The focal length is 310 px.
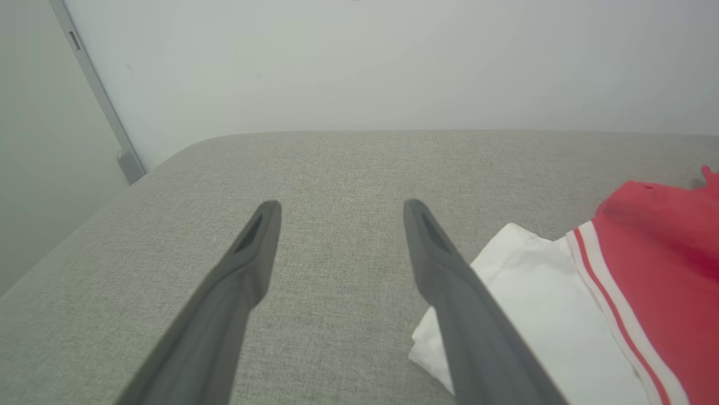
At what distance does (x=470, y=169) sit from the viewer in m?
0.34

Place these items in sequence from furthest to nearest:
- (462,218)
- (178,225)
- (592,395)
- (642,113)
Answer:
(642,113) → (178,225) → (462,218) → (592,395)

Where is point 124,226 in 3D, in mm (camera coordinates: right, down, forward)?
(-247, 25, 318)

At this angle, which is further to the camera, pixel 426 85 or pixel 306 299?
pixel 426 85

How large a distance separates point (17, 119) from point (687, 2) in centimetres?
118.2

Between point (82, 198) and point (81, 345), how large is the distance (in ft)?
2.12

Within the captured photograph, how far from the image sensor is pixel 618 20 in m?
0.48

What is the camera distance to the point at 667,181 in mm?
291

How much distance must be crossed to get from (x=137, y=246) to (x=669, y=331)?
0.41m

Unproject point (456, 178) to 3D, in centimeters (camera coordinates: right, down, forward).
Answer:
(9.9, -2.5, 32.0)

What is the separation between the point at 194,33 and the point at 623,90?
2.712 feet

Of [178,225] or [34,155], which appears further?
[34,155]

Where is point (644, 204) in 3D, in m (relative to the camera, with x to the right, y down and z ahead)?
(0.191, 0.001, 0.204)

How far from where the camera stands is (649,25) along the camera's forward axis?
479 mm

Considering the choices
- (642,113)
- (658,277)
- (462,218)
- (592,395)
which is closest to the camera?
(592,395)

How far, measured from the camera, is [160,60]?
2.102 feet

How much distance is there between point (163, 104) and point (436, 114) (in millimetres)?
626

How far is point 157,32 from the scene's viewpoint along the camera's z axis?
0.60 meters

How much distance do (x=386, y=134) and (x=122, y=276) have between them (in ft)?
1.15

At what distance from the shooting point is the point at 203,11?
1.865ft

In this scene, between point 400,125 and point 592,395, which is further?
point 400,125

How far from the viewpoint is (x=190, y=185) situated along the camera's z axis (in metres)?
0.37

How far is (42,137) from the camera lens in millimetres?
581
